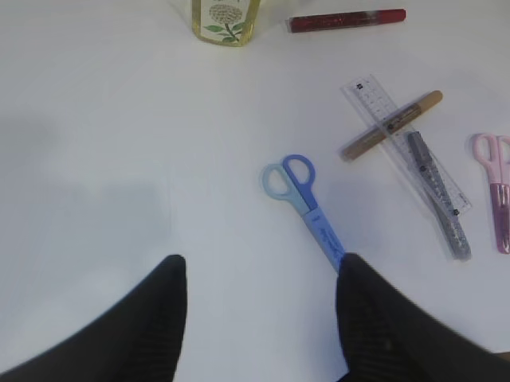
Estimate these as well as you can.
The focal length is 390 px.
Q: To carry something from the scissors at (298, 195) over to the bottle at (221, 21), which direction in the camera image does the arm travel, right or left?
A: left
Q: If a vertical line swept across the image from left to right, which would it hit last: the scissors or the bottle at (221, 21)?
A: the scissors
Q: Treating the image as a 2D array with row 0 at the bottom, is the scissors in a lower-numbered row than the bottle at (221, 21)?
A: yes
